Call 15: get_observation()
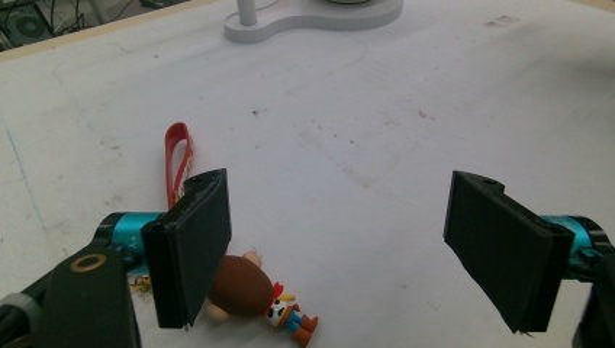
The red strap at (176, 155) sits 9.4 inches from the camera.
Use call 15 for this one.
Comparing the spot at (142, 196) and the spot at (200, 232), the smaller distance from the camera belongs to the spot at (200, 232).
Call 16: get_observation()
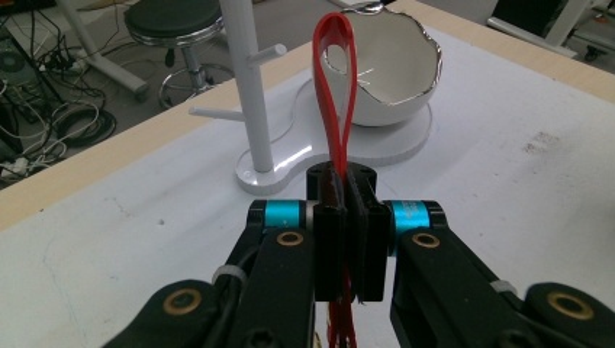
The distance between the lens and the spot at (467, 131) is 14.7 inches.
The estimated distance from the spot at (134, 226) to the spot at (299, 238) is 10.9 inches.
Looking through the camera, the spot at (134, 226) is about 11.6 inches away.
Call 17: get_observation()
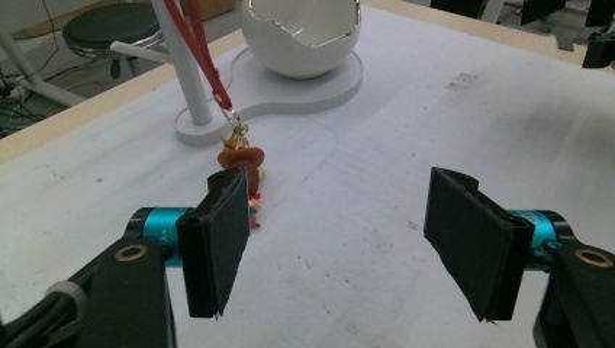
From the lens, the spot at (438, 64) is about 16.7 inches away.
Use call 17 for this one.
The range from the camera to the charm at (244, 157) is 10.6 inches.
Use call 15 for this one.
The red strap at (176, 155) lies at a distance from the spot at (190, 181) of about 6.3 inches.
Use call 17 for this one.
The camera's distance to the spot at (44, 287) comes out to 8.7 inches.
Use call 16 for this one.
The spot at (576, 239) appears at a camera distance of 11.2 inches.
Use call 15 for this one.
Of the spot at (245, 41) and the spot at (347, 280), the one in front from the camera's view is the spot at (347, 280).
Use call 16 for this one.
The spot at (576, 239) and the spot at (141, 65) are 71.5 inches apart.
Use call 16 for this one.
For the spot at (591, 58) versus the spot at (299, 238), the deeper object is the spot at (591, 58).
